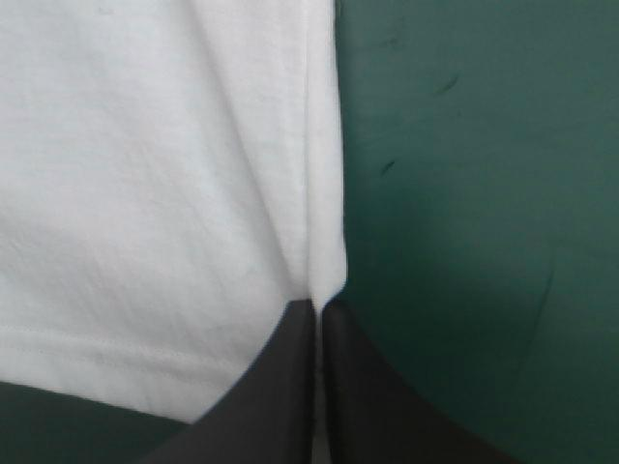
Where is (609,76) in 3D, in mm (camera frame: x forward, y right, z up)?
(142, 89, 39)

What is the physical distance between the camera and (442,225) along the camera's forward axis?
14.9cm

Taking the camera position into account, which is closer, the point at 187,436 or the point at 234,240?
the point at 187,436

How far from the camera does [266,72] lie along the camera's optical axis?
15.2 cm

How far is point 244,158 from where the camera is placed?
0.15m

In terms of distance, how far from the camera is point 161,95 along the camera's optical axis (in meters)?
0.16

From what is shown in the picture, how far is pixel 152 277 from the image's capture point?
156 millimetres

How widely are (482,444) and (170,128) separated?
128 millimetres

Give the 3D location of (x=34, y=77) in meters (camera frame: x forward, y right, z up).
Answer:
(0.163, -0.093, 0.045)

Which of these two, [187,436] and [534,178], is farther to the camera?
[534,178]

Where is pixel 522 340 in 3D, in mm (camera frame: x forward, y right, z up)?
(145, 65, -40)

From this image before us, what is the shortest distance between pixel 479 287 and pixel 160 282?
0.331ft

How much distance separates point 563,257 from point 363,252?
5.9 cm

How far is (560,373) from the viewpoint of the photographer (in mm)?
144

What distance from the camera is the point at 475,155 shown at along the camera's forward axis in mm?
148

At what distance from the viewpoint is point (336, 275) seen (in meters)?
0.15

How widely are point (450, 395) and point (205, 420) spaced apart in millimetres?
101

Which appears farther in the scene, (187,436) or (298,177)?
(298,177)

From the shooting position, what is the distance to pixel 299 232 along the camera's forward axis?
0.15 metres

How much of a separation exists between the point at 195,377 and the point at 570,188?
0.13 m

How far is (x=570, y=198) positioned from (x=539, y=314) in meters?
0.04
